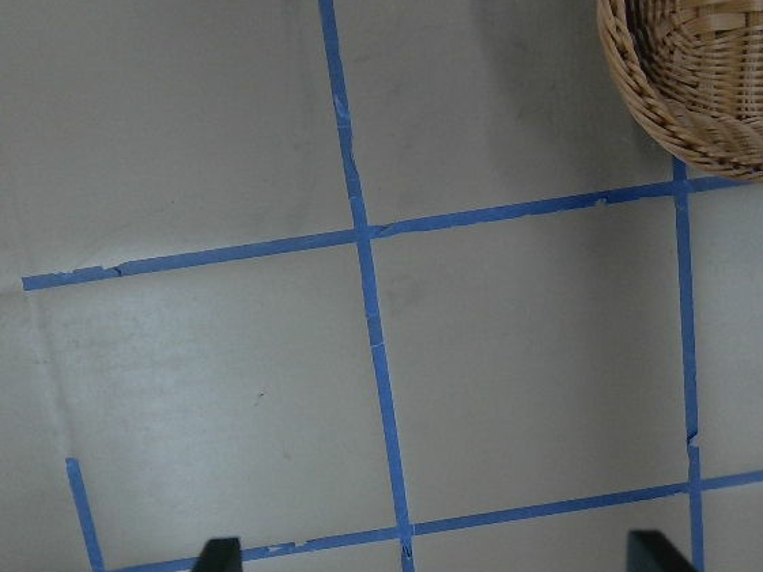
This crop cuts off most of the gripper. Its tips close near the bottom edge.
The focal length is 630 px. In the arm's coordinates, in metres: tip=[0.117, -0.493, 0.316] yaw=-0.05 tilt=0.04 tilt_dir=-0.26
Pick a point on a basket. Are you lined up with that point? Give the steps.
Basket: pixel (711, 69)
Spot straight below the gripper: (386, 348)
Error right in the image ~ 0.229 m
Error up in the image ~ 0.191 m
Image right, in the arm's axes = (cos(yaw), sin(yaw)) = (cos(-0.05), sin(-0.05)) = (0.999, -0.050)
Image up, in the arm's axes = (-sin(yaw), cos(yaw)) = (0.050, 0.999)
Move = error right * image right + error up * image up = 0.229 * (0.999, -0.050) + 0.191 * (0.050, 0.999) = (0.238, 0.179) m
Target = tip + move = (0.117, -0.493) + (0.238, 0.179) = (0.355, -0.314) m
Distance to move = sqrt(0.238**2 + 0.179**2) = 0.298 m
Lined up (within 0.02 m)? 0.298 >= 0.02, so no
